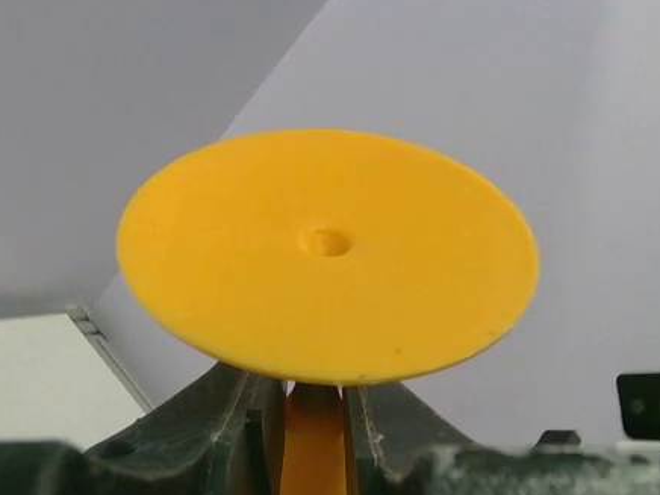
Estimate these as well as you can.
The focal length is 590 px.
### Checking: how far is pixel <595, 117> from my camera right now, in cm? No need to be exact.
72 cm.

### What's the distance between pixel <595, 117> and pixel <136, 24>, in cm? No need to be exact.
54 cm.

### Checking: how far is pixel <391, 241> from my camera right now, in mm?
104 mm.

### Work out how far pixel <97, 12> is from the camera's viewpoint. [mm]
587 mm.

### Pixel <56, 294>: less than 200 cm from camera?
Yes.

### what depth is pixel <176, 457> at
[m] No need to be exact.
0.07 m.

